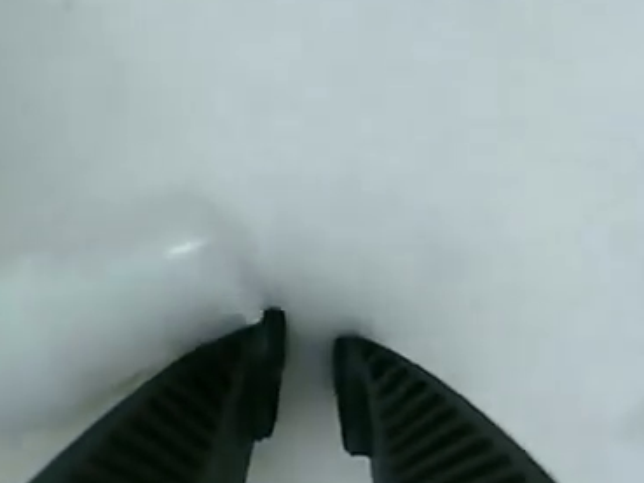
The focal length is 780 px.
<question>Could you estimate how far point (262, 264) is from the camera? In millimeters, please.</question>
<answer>Maybe 130 mm.</answer>
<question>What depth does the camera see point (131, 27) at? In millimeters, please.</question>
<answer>118 mm or so.</answer>
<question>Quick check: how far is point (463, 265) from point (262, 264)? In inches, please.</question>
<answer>Somewhere around 1.3 in.</answer>
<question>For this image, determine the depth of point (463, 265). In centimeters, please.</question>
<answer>Close to 13.3 cm.</answer>
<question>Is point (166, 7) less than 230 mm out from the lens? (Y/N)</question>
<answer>Y</answer>
